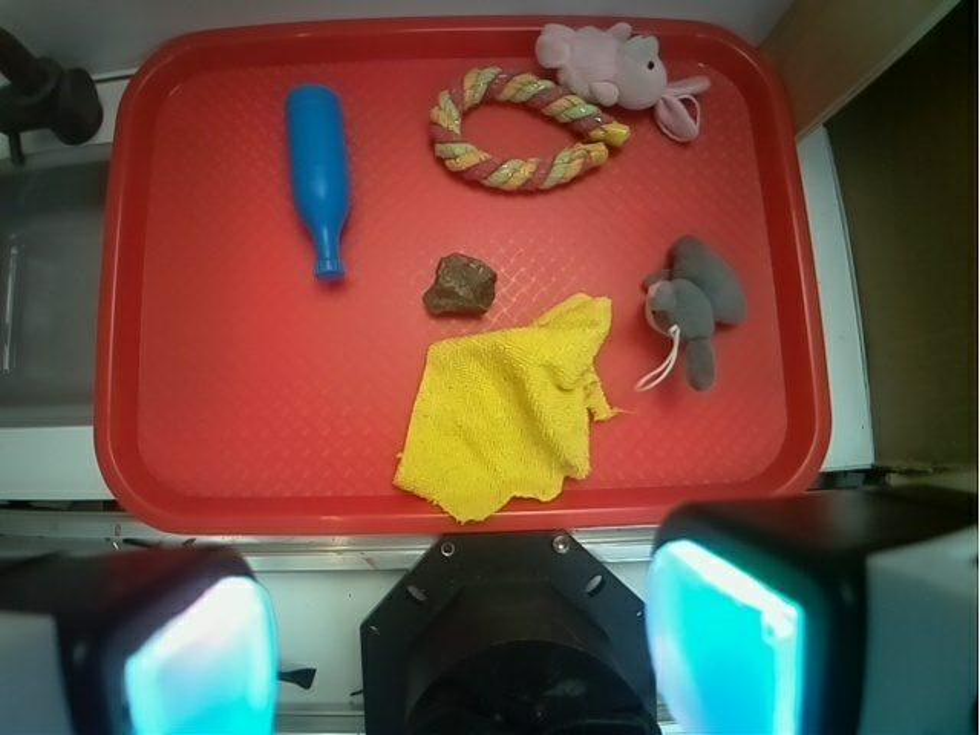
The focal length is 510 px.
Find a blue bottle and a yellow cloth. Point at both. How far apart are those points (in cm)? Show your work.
Blue bottle: at (319, 178), depth ≈ 27.8 cm
Yellow cloth: at (512, 406), depth ≈ 27.7 cm
Offset across the image ≈ 16.6 cm
Depth offset = 27.8 − 27.7 = 0.1 cm
Straight-line distance = √(offset across the image² + depth offset²) = √(16.6² + 0.1²) = 16.6 cm
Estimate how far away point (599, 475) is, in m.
0.29
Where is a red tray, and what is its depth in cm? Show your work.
Pixel: (215, 446)
Opposite edges: (102, 282), (812, 269)
Size in pixels = √((812 − 102)² + (282 − 269)²) = 710 px
Actual size ≈ 42.3 cm
Depth = focal length × actual size / size in pixels = 510 × 42.3 / 710 = 30.4 cm
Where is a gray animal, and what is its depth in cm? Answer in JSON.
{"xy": [695, 305], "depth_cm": 26.5}
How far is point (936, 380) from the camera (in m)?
0.26
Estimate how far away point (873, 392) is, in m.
0.30
